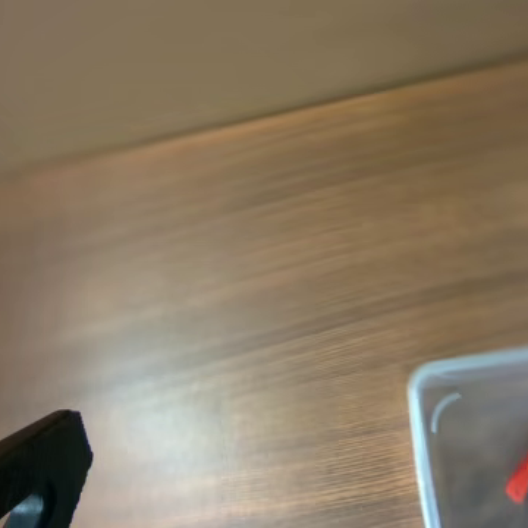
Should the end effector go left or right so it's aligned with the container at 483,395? right
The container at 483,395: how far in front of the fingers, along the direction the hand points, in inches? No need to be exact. 9
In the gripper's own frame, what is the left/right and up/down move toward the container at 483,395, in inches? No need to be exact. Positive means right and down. 5, 8
